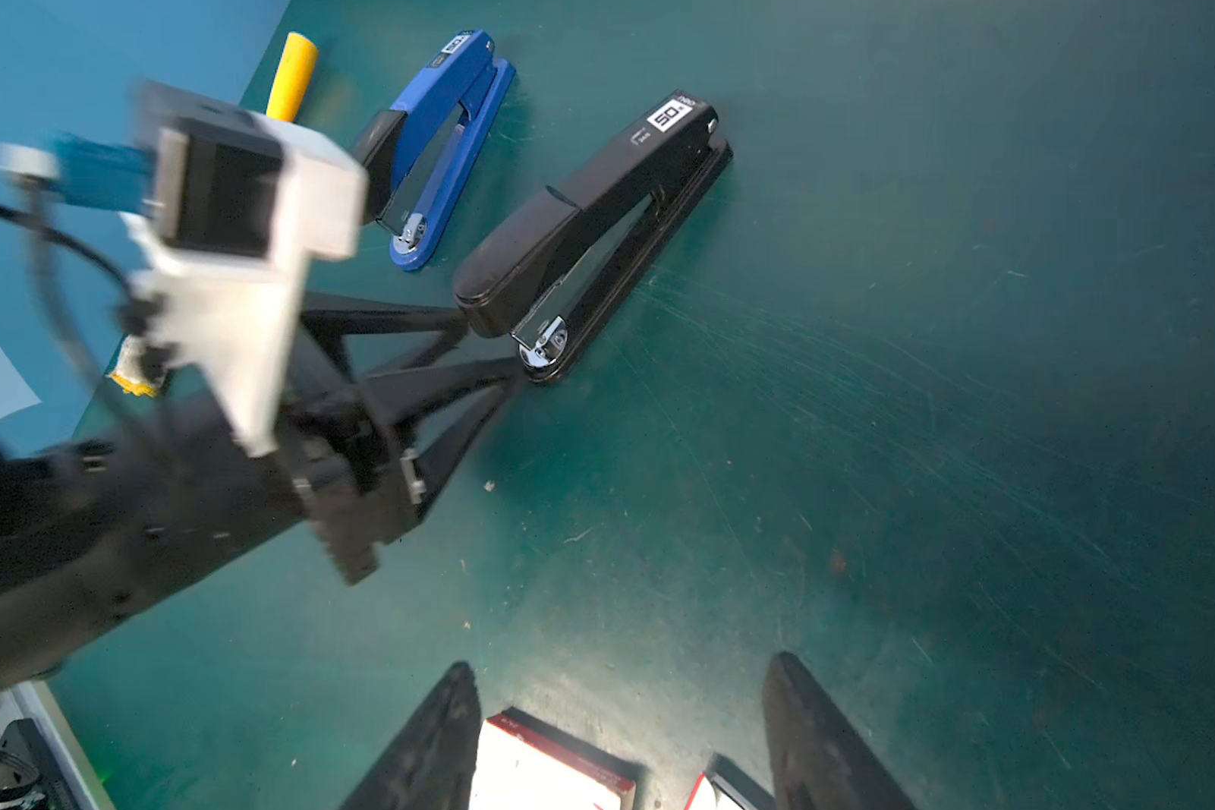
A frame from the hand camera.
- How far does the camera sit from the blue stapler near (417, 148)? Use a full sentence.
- As far as I can tell, the blue stapler near (417, 148) is 317 mm from the camera.
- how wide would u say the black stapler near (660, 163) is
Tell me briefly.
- The black stapler near (660, 163) is roughly 58 mm across.
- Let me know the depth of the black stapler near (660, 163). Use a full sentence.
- The camera is separated from the black stapler near (660, 163) by 238 mm.
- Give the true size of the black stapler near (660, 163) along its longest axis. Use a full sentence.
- At its longest, the black stapler near (660, 163) measures roughly 140 mm.
